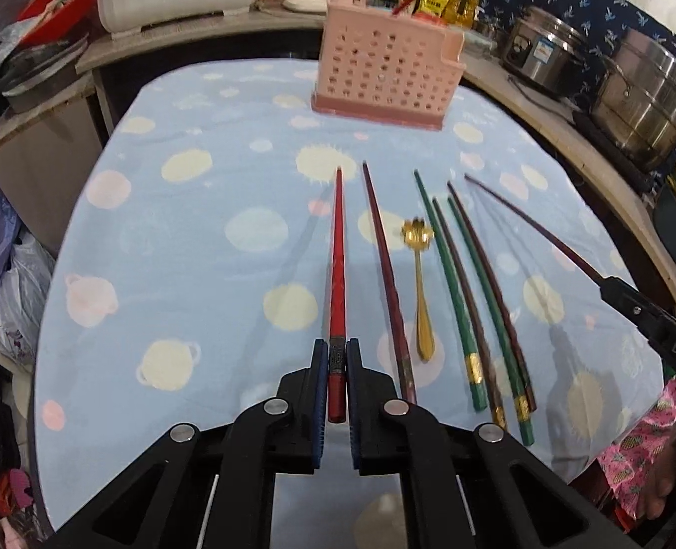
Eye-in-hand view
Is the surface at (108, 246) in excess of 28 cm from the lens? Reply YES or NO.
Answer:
NO.
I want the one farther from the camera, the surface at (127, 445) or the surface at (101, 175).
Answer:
The surface at (101, 175).
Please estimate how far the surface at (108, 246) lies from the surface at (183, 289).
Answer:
8 cm.
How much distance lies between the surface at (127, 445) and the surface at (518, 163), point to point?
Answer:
55 cm.
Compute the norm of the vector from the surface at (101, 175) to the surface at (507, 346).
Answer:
39 cm.
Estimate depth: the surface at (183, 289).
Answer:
19 cm.
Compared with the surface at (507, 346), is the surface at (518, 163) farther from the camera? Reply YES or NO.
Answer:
YES.
